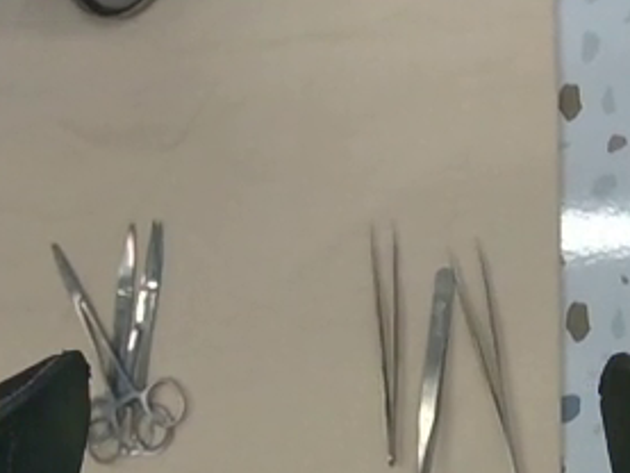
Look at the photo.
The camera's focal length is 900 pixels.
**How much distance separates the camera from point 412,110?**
20.0 in

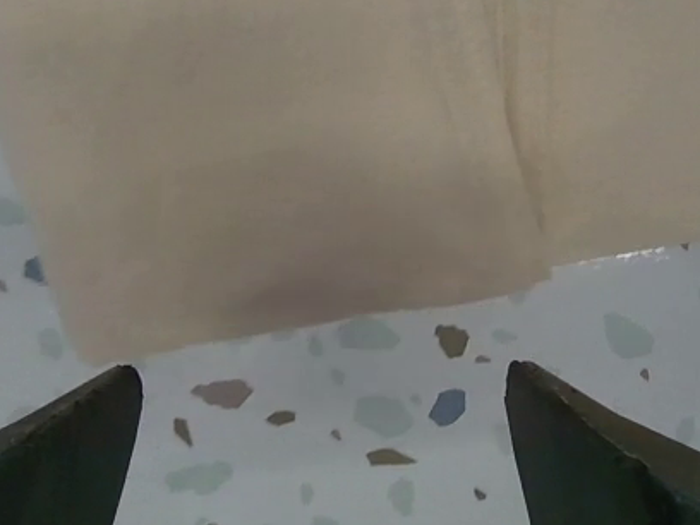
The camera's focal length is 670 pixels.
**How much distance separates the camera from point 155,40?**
7.8 in

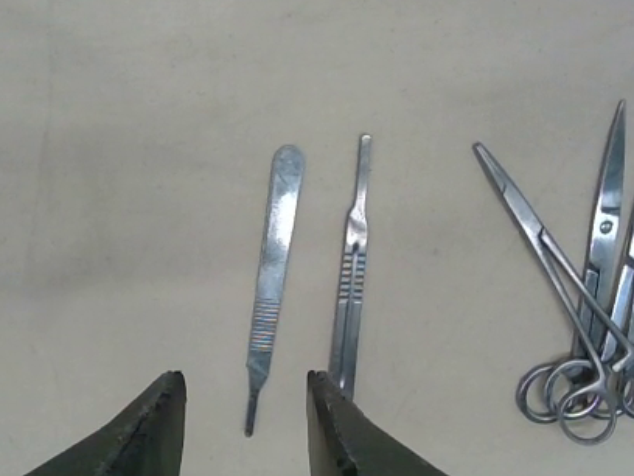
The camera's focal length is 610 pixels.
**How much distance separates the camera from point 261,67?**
8.6 in

